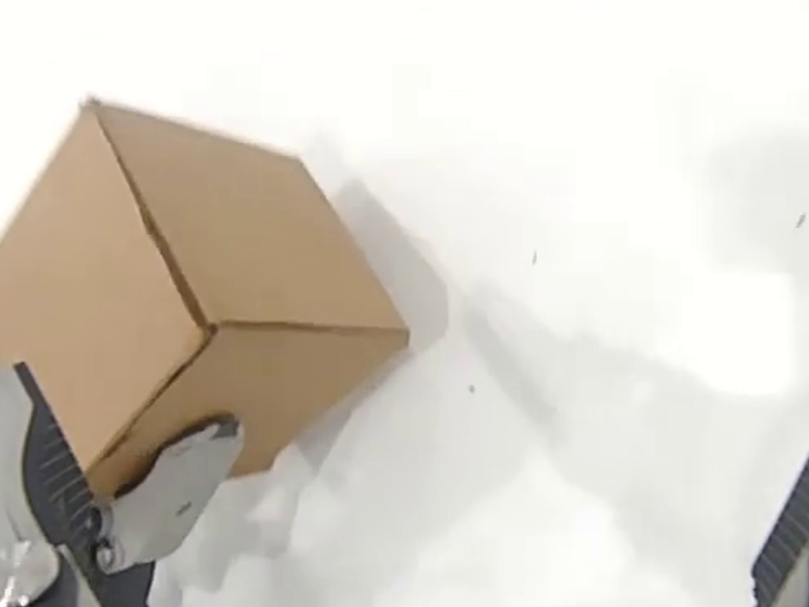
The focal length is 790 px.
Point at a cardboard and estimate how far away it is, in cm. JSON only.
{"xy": [176, 278], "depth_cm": 18.2}
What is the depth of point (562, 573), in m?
0.24
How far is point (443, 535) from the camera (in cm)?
25.8
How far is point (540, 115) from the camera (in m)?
0.24
